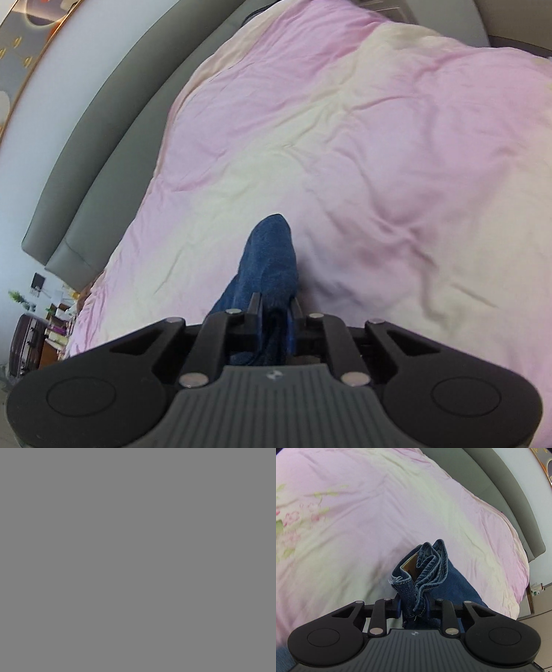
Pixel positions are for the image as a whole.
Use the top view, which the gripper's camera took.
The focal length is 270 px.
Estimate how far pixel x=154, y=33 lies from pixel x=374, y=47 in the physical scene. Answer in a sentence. A string stretched from pixel x=374, y=47 to pixel x=154, y=33 would measure 38.5 inches.
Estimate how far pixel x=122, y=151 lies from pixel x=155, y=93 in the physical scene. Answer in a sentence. A string stretched from pixel x=155, y=93 to pixel x=122, y=151 would measure 11.3 inches.
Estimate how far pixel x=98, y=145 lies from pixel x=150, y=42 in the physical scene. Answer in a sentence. A string stretched from pixel x=150, y=42 to pixel x=98, y=145 would measure 20.0 inches.
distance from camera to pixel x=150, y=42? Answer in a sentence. Pixel x=150, y=42 sits 34.4 inches from the camera.
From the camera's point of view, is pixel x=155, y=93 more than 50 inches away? No.
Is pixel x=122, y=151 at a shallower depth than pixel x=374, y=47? No.
